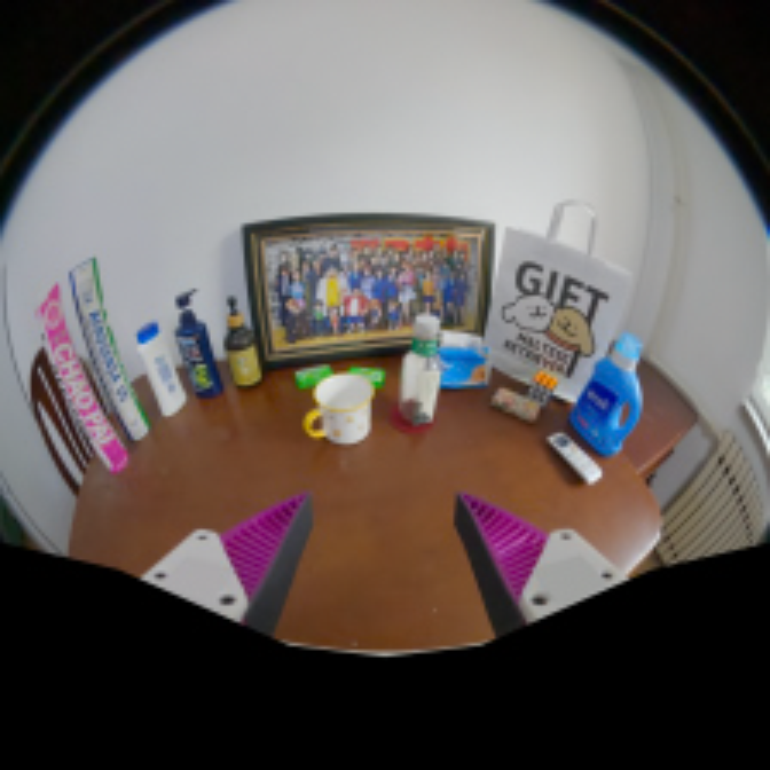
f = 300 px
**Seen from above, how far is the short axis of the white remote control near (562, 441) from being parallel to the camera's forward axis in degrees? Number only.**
70

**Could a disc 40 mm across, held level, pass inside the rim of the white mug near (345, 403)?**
Yes

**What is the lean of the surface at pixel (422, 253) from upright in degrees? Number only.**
12

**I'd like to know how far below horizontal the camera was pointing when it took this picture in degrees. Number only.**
37

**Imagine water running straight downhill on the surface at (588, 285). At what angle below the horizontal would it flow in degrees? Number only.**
87

